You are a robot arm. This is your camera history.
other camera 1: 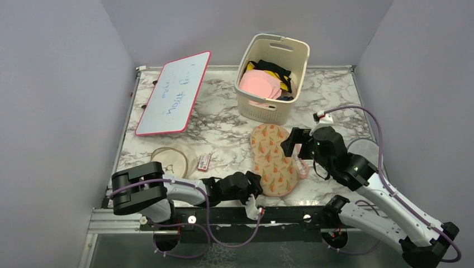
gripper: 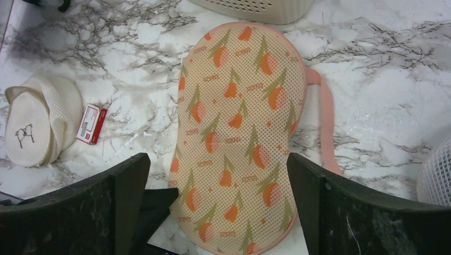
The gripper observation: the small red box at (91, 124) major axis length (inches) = 2.8
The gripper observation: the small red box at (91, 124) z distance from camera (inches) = 16.6
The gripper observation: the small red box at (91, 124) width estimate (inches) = 1.6
